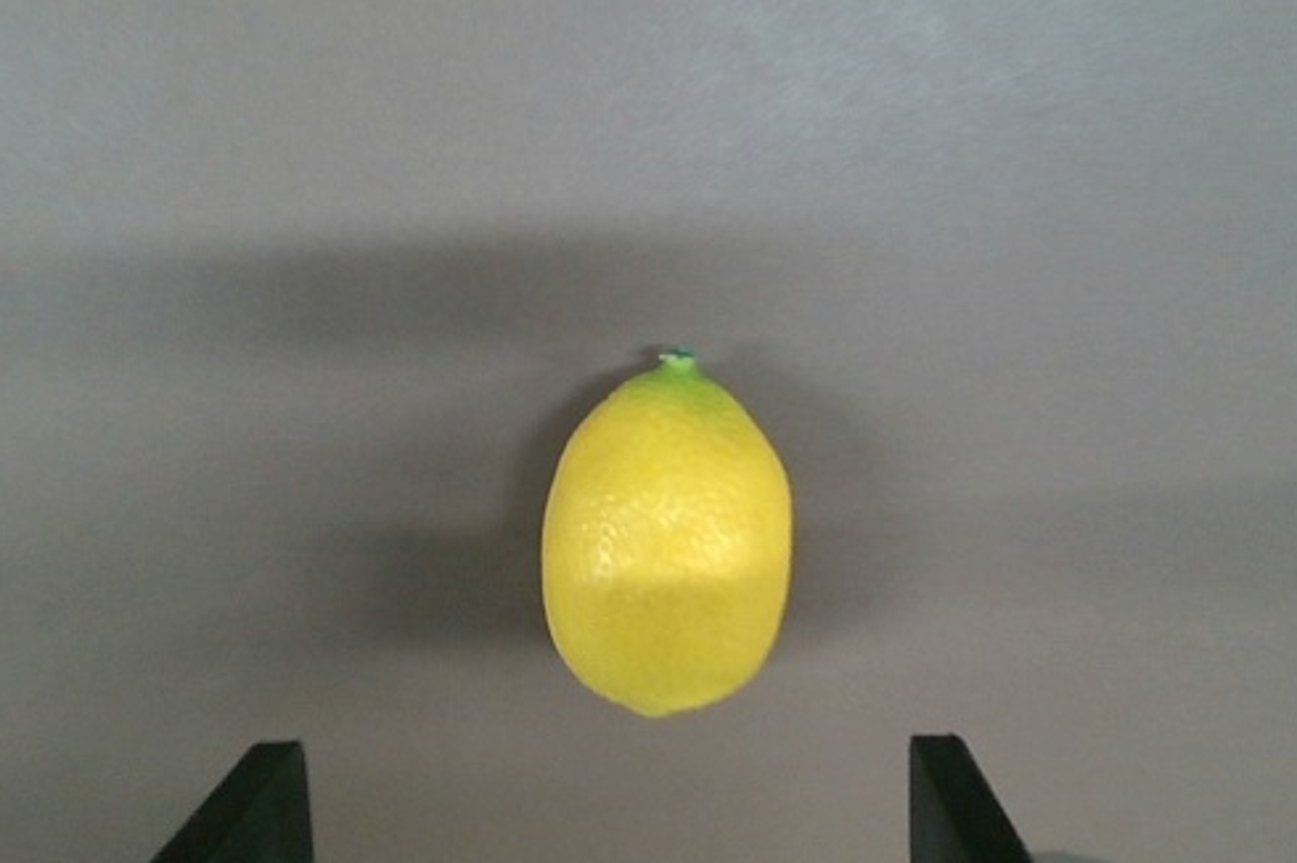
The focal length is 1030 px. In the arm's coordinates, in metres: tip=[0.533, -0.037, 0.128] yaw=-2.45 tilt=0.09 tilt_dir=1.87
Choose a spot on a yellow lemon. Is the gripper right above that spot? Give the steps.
Yellow lemon: pixel (668, 541)
Going straight down, the gripper lands at: (635, 597)
Gap right in the picture ≈ 0.008 m
Gap up in the picture ≈ 0.013 m
Picture right, in the arm's axes = (cos(yaw), sin(yaw)) = (cos(-2.45), sin(-2.45)) = (-0.770, -0.638)
Picture up, in the arm's axes = (-sin(yaw), cos(yaw)) = (0.638, -0.770)
Move = gap right × picture right + gap up × picture up = 0.008 × (-0.770, -0.638) + 0.013 × (0.638, -0.770) = (0.002, -0.015) m
Goal = tip + move = (0.533, -0.037) + (0.002, -0.015) = (0.535, -0.052) m
Length of the move = √(0.002² + (-0.015)²) = 0.015 m
Lined up (within 0.02 m)? 0.015 < 0.02, so yes
